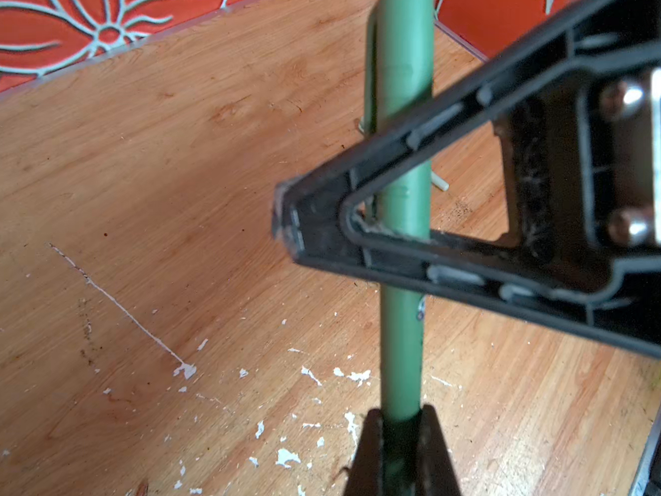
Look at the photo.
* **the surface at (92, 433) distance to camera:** 0.30 m.
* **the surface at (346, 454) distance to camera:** 0.29 m.
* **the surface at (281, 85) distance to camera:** 0.46 m.
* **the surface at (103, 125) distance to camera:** 0.42 m.
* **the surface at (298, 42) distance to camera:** 0.49 m.
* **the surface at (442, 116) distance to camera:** 0.06 m.
